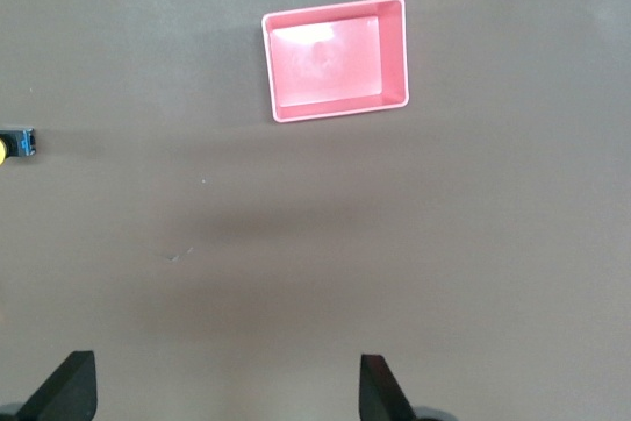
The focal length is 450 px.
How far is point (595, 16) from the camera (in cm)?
51.9
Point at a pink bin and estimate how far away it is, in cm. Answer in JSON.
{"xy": [337, 55], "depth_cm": 52.3}
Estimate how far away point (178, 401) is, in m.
0.651
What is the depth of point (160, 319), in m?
0.614
